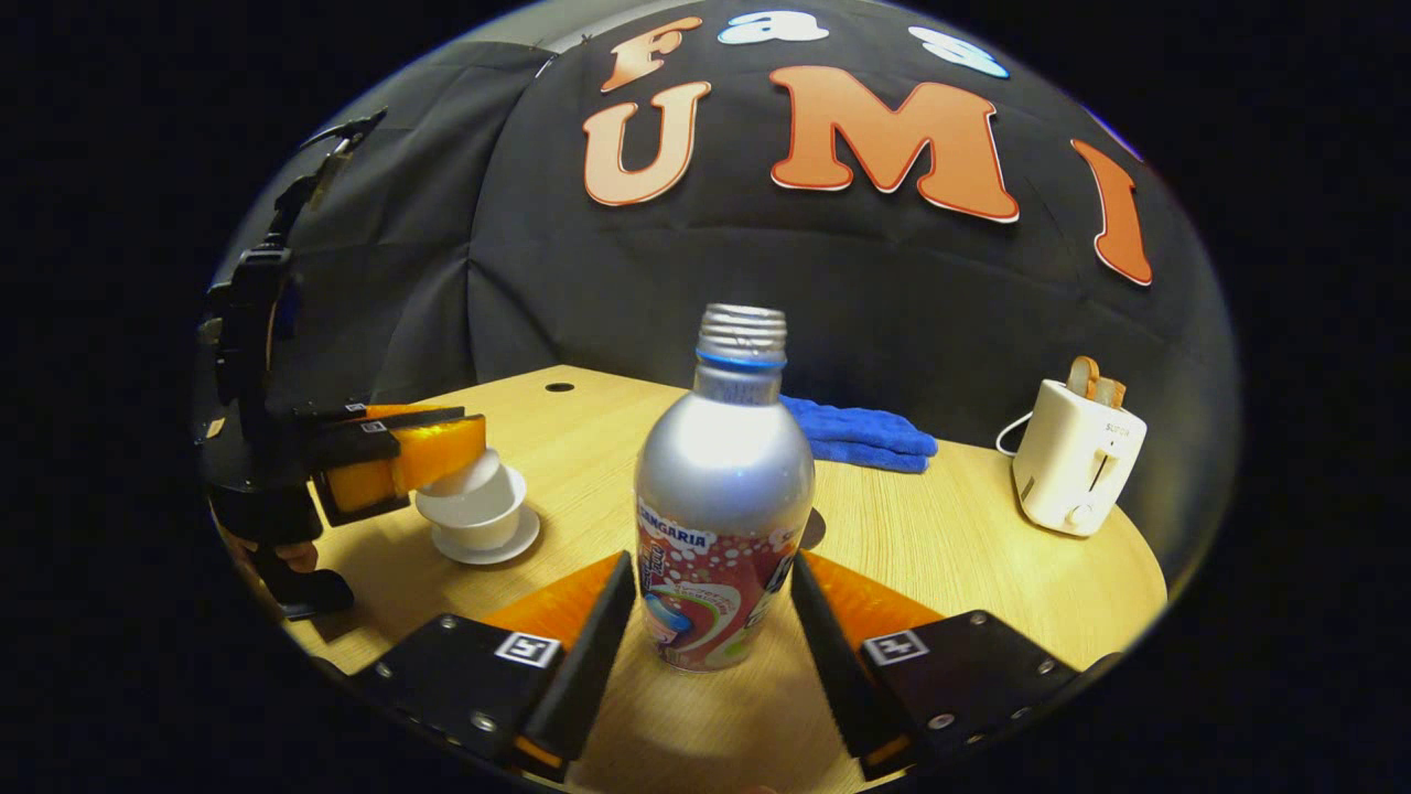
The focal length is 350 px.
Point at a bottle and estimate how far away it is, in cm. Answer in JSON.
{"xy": [728, 459], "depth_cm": 9.5}
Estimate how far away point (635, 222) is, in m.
0.516
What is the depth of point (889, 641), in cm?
6.3
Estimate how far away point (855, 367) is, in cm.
47.5
